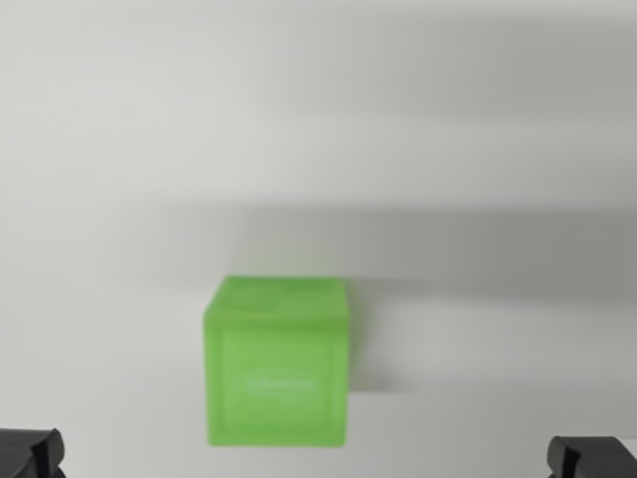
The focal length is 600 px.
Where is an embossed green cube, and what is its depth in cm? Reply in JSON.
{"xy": [275, 330], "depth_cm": 21.3}
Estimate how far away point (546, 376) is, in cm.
27.3
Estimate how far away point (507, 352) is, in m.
0.271
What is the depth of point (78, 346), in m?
0.272
